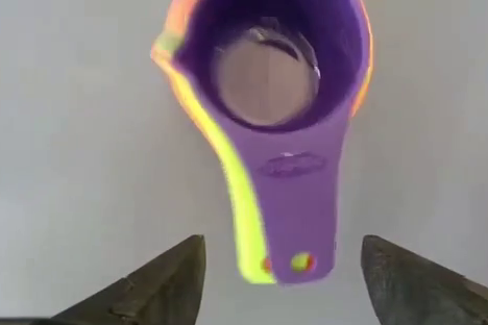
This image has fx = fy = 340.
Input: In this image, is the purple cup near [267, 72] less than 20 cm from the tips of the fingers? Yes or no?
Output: yes
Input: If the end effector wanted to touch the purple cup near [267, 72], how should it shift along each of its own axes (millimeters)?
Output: left by 3 mm, up by 53 mm, forward by 110 mm
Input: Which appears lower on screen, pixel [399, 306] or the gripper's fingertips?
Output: pixel [399, 306]
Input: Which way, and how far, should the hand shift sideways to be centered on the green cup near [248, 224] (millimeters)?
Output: left by 13 mm
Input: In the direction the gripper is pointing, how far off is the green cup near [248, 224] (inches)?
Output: approx. 1.5 in
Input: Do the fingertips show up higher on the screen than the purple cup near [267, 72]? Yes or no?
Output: no
